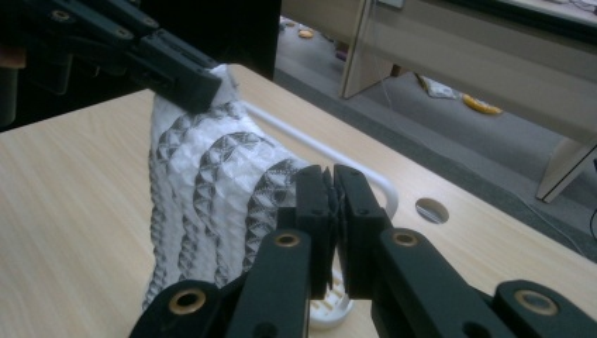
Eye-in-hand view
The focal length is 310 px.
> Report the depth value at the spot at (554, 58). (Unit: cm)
approx. 118.9 cm
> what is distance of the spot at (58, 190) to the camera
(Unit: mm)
approx. 399 mm
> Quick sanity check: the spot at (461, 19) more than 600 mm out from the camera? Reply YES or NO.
YES
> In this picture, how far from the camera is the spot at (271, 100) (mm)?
approx. 624 mm
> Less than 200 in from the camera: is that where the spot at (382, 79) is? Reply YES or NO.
YES
